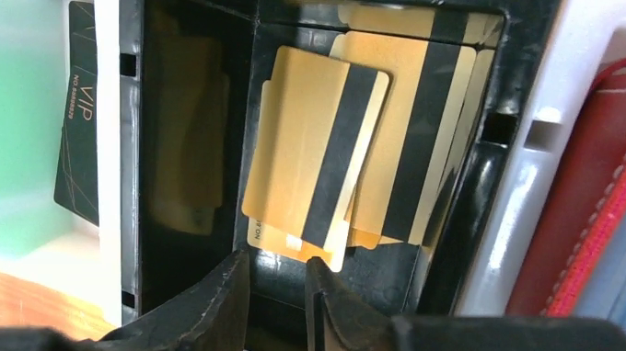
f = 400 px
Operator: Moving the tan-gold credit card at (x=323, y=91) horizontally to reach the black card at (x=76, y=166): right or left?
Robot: left
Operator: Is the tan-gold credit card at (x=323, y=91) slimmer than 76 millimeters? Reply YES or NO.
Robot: YES
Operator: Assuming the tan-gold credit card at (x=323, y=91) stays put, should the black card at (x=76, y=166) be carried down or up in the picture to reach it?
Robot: up
